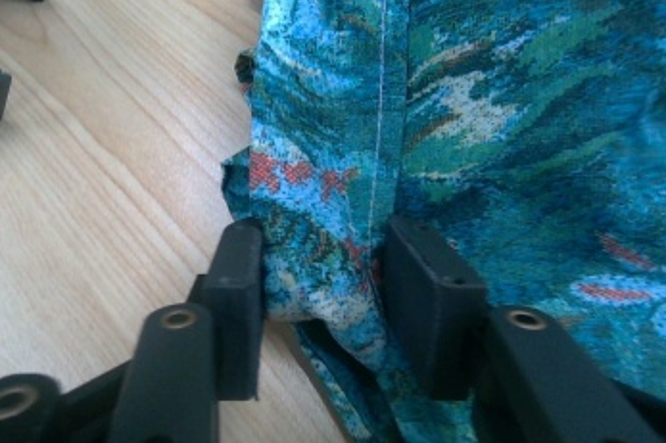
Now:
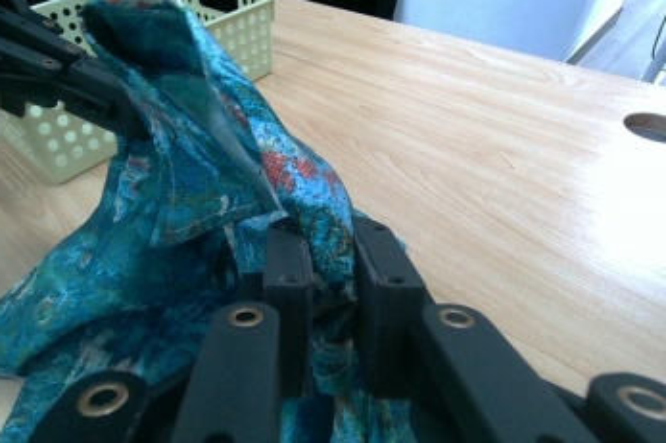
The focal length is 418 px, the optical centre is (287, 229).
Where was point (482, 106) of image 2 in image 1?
out of view
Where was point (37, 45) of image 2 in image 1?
moved
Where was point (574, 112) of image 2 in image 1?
out of view
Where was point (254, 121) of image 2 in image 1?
moved
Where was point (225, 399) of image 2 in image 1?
on the gripper
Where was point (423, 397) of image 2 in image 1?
on the gripper
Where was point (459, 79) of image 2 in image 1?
out of view
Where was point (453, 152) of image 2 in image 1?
out of view
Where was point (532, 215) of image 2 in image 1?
out of view
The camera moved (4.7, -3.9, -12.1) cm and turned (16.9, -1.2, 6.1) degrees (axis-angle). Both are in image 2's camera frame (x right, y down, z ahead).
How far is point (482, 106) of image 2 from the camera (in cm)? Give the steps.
Match in image 1: out of view, so can't triangulate
Depth ≈ 40.7 cm
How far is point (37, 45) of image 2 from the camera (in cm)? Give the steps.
Match in image 1: it moved, so can't triangulate
Depth ≈ 18.9 cm
